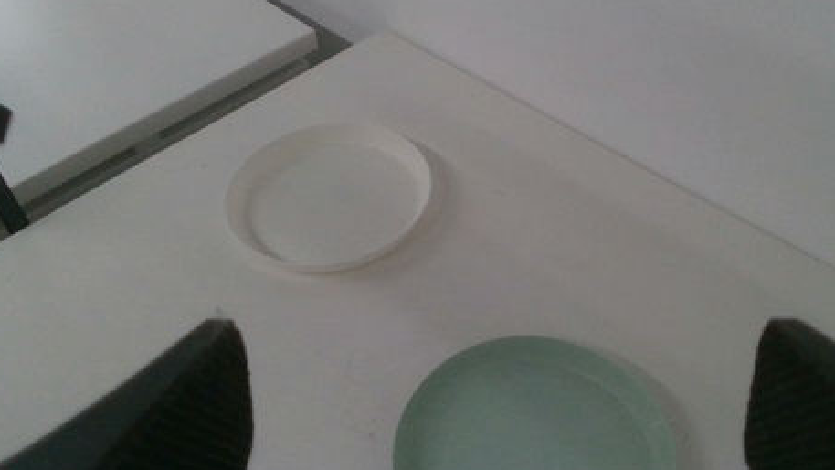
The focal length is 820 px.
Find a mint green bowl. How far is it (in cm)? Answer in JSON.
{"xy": [532, 417], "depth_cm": 57.6}
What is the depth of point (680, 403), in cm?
58.4
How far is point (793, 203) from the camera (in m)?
0.666
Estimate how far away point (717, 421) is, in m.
0.572
